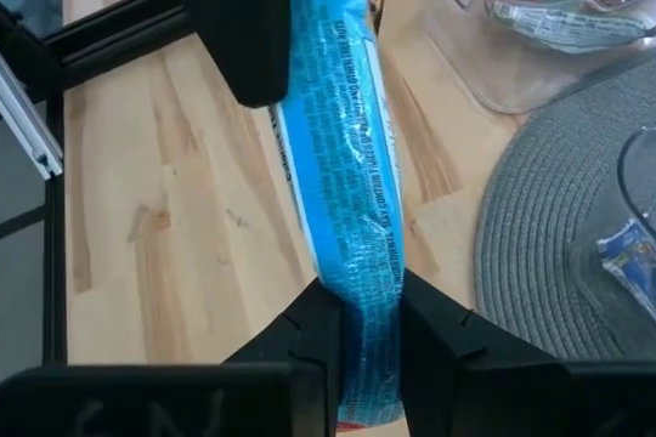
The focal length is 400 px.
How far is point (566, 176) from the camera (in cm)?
26.5
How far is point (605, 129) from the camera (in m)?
0.273
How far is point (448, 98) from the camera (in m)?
0.312
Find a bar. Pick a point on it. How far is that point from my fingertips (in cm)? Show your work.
Where the fingertips would meet: pixel (373, 285), depth ≈ 10.9 cm
Bar: pixel (343, 171), depth ≈ 8.2 cm
Ahead = object depth - fingertip depth = 8.2 - 10.9 = -2.7 cm
Right of the fingertips ≈ -0.9 cm
Down from the fingertips ≈ -2.8 cm
Total distance = √(ahead² + right² + down²) = √((-2.7)² + (-0.9)² + (-2.8)²) = 4.0 cm
